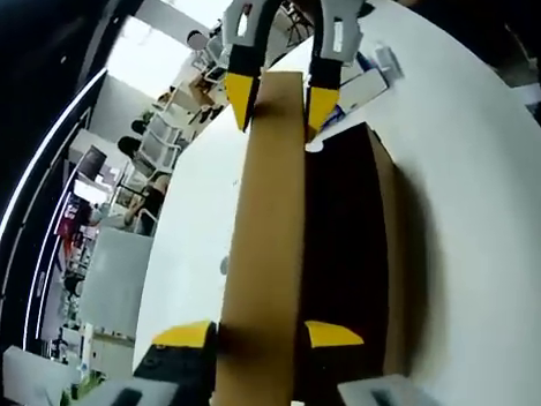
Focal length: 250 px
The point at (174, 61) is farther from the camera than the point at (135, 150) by 130.1 centimetres.
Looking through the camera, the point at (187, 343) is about 8.4 centimetres away.
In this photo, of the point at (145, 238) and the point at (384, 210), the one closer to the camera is the point at (384, 210).
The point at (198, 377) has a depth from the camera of 6.3 centimetres.
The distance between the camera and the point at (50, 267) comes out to 346.3 centimetres.
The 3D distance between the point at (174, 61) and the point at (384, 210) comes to 493.7 centimetres.
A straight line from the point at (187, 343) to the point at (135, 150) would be 299.6 centimetres long.
